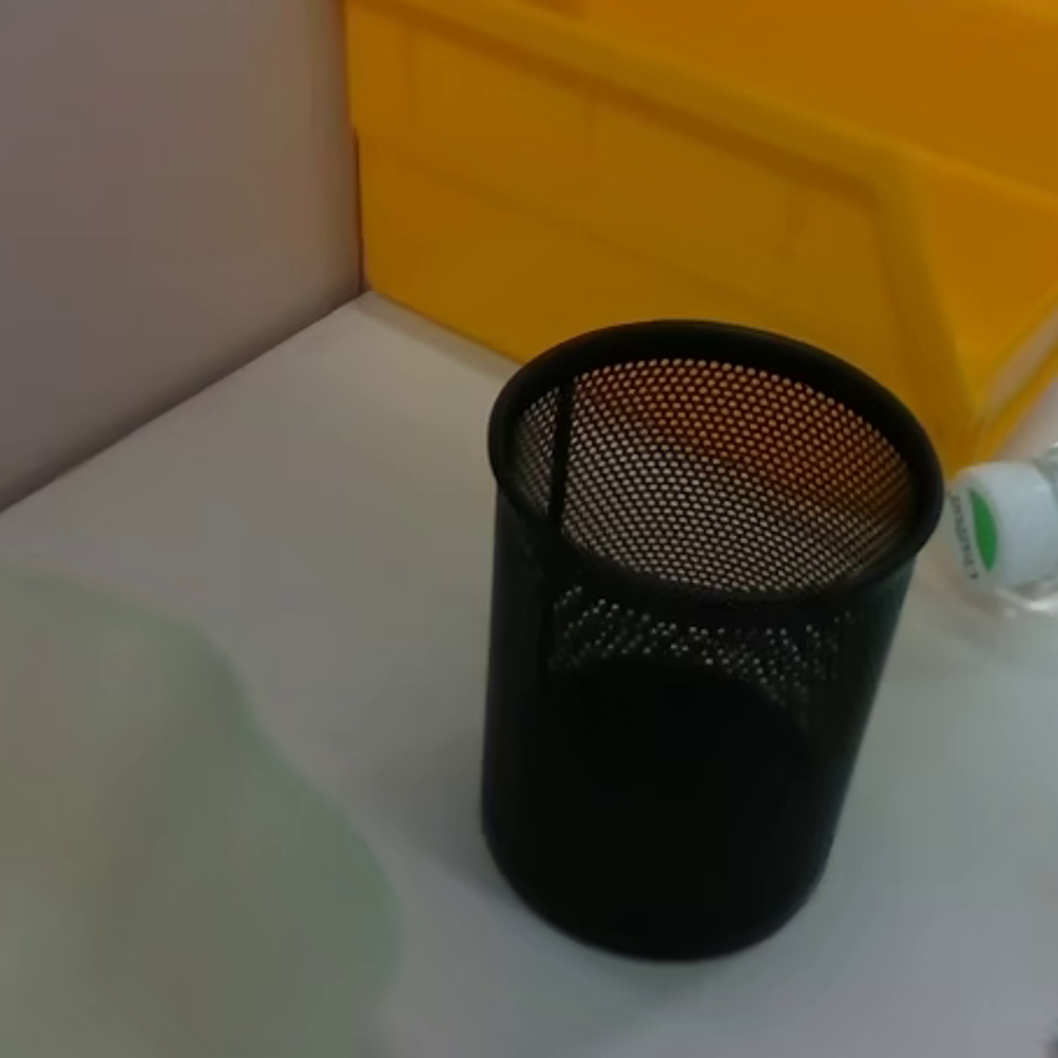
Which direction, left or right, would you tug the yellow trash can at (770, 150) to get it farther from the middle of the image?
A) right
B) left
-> A)
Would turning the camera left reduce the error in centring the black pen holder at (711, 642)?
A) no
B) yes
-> A)
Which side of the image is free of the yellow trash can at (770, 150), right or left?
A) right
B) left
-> B)
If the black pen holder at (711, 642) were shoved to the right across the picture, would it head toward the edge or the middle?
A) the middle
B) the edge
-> B)
